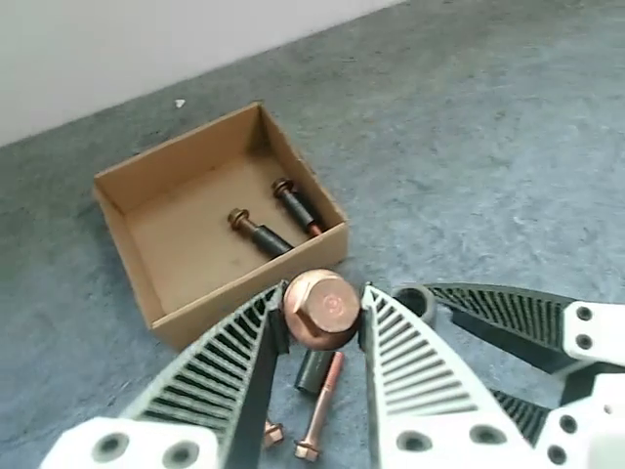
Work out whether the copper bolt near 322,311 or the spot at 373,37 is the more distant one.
The spot at 373,37
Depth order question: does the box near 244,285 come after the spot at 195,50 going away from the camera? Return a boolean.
False
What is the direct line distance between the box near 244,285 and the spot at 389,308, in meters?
0.199 m
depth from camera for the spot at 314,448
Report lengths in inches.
11.2 in
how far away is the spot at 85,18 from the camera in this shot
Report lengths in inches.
15.3 in
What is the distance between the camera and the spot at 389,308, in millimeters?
116 mm
